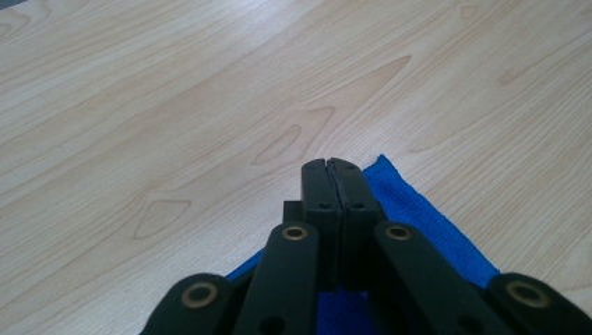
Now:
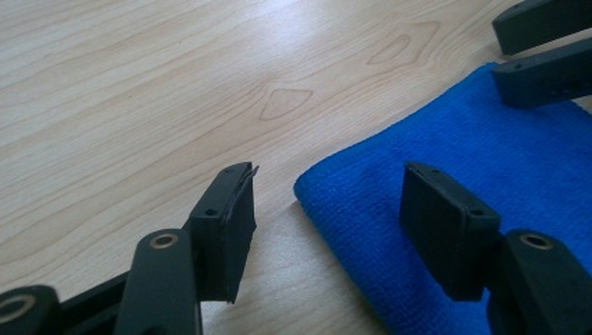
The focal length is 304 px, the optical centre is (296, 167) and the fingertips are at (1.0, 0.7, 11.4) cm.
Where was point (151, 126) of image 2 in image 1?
[19, 252]
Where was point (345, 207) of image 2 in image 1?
out of view
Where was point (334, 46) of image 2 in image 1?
[221, 144]
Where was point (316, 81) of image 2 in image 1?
[196, 189]
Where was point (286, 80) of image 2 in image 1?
[166, 189]
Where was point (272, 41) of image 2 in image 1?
[158, 140]
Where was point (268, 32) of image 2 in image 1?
[155, 130]
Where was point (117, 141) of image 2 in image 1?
out of view
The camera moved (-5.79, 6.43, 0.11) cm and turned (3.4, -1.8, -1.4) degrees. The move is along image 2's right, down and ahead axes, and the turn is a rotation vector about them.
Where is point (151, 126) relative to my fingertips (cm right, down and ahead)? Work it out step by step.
Match in image 1: (19, 252)
Lens distortion: small
With the camera's turn undone = (19, 252) rotated by (-3.4, 1.8, 1.4) degrees = (29, 262)
Disparity in y = 262 - 126 = 136 px
Pixels from centre = 262 - 167 = 95 px
Depth = (focal length × move down - pixels from centre × move ahead) / disparity = (304 × 6.43 - 95 × 0.11) / 136 = (1954.72 - 10.45) / 136 = 1944.27 / 136 = 14.3 cm
Right of the camera = (x - centre x) × depth / focal length = (151 - 296) × 14.3 / 304 = -6.8 cm
Down from the camera = (y - centre y) × depth / focal length = (126 - 167) × 14.3 / 304 = -1.9 cm
From the fingertips = (right, down, depth) - fingertips = (-6.8, -1.9, 14.3) - (1.0, 0.7, 11.4) = (-7.8, -2.6, 2.9) cm
Would the fingertips close on that exact spot? no
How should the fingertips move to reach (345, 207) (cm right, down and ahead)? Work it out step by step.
Match in image 1: out of view, so can't triangulate
Depth ≈ 9.9 cm
Right of the camera = (x - centre x) × depth / focal length = (345 - 296) × 9.9 / 304 = 1.6 cm
Down from the camera = (y - centre y) × depth / focal length = (207 - 167) × 9.9 / 304 = 1.3 cm
From the fingertips = (right, down, depth) - fingertips = (1.6, 1.3, 9.9) - (1.0, 0.7, 11.4) = (0.6, 0.6, -1.5) cm
Would the fingertips close on that exact spot? yes
